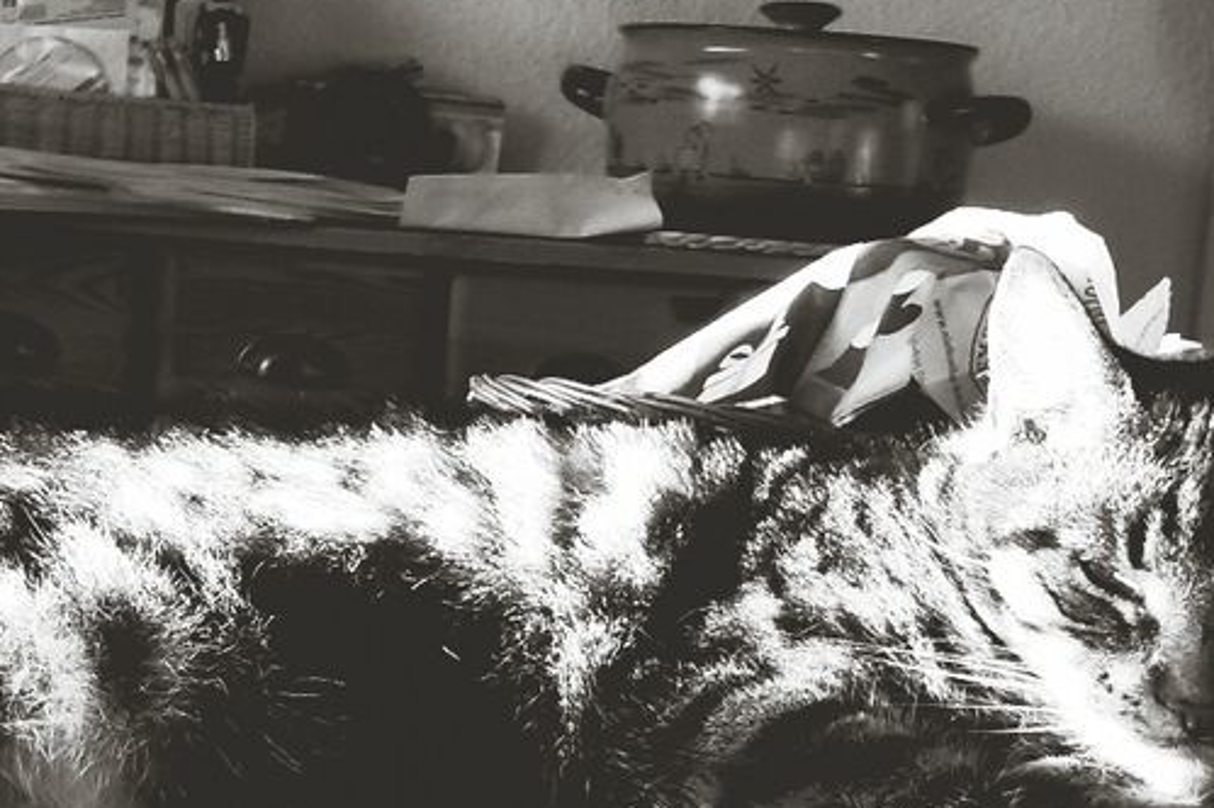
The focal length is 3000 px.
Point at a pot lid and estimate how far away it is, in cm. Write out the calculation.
Pixel: (799, 27)
Edges: (624, 25), (976, 45)
Span in pixels = √((976 − 624)² + (45 − 25)²) = 353 px
Real span ≈ 24.1 cm
Depth = focal length × real span / span in pixels = 3000 × 24.1 / 353 = 204.8 cm
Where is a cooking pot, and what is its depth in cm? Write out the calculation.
Pixel: (794, 125)
Edges: (558, 88), (1013, 137)
Span in pixels = √((1013 − 558)² + (137 − 88)²) = 458 px
Real span ≈ 30.4 cm
Depth = focal length × real span / span in pixels = 3000 × 30.4 / 458 = 199.1 cm
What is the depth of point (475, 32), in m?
2.301
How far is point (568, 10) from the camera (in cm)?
230.2
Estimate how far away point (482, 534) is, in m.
1.072
